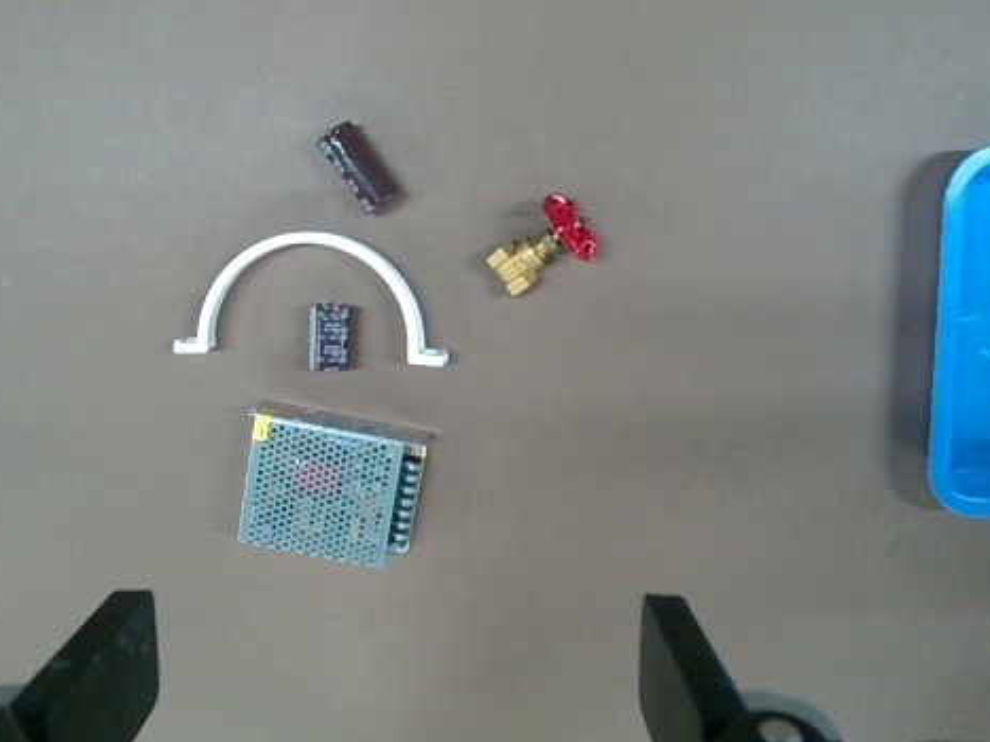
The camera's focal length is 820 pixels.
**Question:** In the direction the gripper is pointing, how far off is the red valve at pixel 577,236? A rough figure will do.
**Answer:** 40 cm along the approach axis.

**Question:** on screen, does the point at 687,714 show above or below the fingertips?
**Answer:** The point at 687,714 appears below the fingertips in the camera image.

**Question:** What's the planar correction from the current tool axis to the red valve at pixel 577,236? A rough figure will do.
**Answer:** Move 10 cm right and 9 cm up.

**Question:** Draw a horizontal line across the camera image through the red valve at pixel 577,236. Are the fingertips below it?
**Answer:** Yes.

